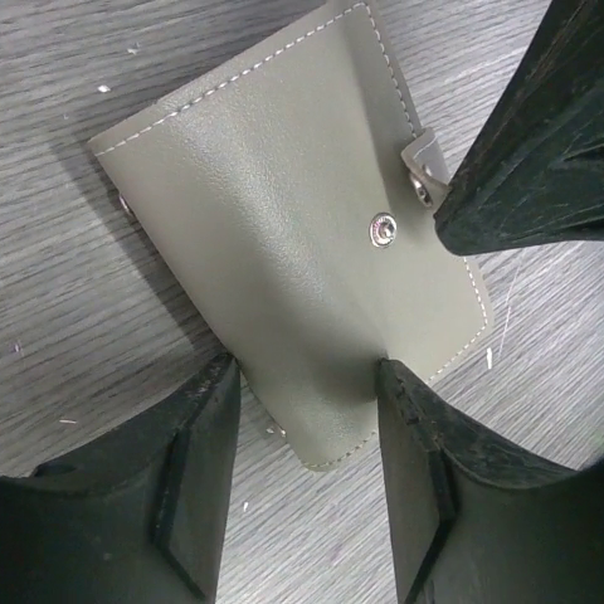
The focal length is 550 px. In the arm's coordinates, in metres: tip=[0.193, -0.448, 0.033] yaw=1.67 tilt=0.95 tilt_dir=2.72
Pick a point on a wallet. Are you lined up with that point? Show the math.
Wallet: pixel (258, 170)
Where the gripper would land if lowered vertically: (306, 370)
Error right in the picture: about -0.023 m
Error up in the picture: about 0.051 m
Picture right, in the arm's axes = (cos(yaw), sin(yaw)) = (cos(1.67), sin(1.67)) = (-0.099, 0.995)
Picture up, in the arm's axes = (-sin(yaw), cos(yaw)) = (-0.995, -0.099)
Move = error right * picture right + error up * picture up = -0.023 * (-0.099, 0.995) + 0.051 * (-0.995, -0.099) = (-0.048, -0.028) m
Target = tip + move = (0.193, -0.448) + (-0.048, -0.028) = (0.145, -0.476) m
Distance to move = sqrt((-0.048)^2 + (-0.028)^2) = 0.056 m
Lined up (within 0.02 m)? 0.056 >= 0.02, so no
